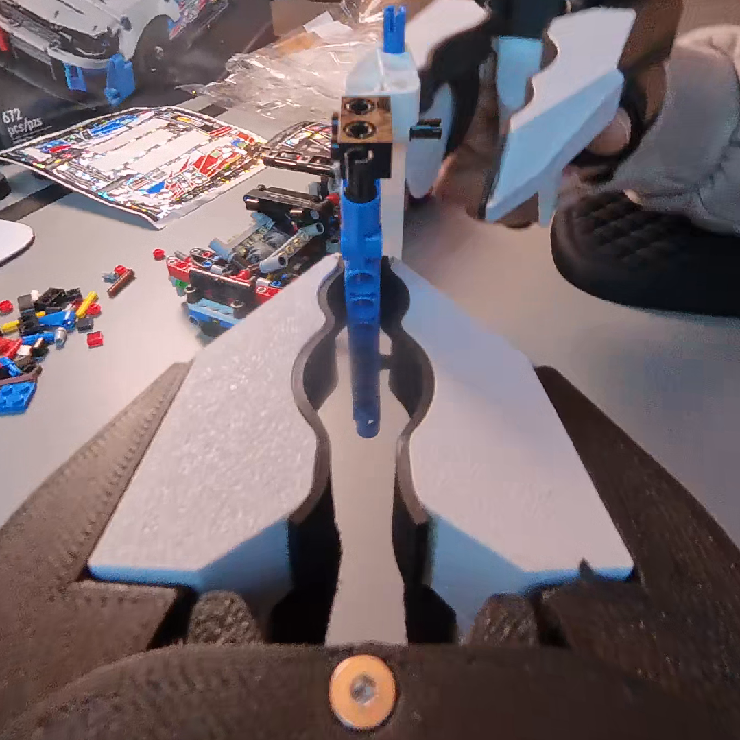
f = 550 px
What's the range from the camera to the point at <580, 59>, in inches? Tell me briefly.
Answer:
The range from the camera to the point at <580, 59> is 6.3 inches.
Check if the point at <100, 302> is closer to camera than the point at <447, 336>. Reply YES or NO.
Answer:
NO.
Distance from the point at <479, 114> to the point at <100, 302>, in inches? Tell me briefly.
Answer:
distance from the point at <100, 302> to the point at <479, 114> is roughly 9.8 inches
